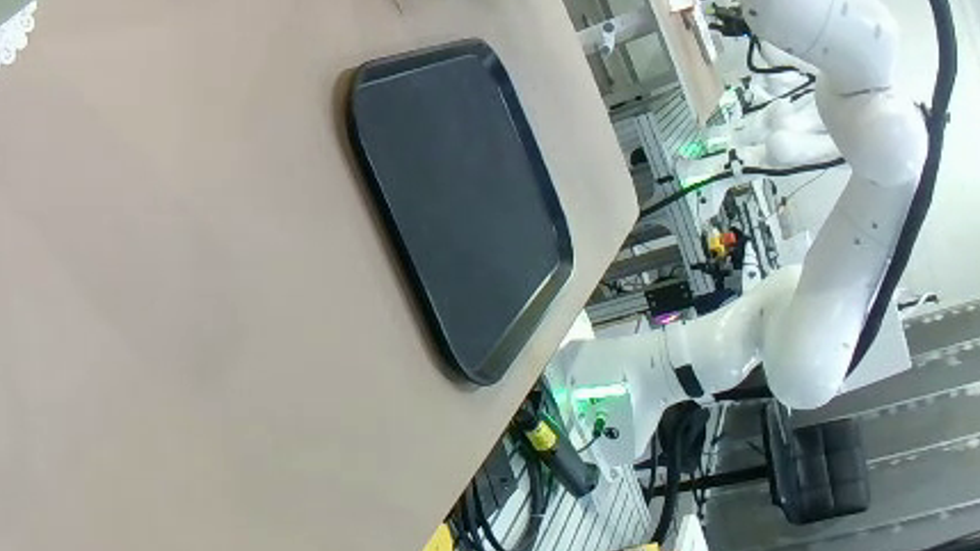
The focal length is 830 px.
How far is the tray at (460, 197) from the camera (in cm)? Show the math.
Real size ≈ 26.5 cm
Opposite edges: (404, 54), (527, 340)
Size in pixels = √((527 - 404)² + (340 - 54)²) = 311 px
Depth = focal length · real size / size in pixels = 830 · 26.5 / 311 = 70.7 cm
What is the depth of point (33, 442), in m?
0.31
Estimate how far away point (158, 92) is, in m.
0.42
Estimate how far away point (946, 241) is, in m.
4.22
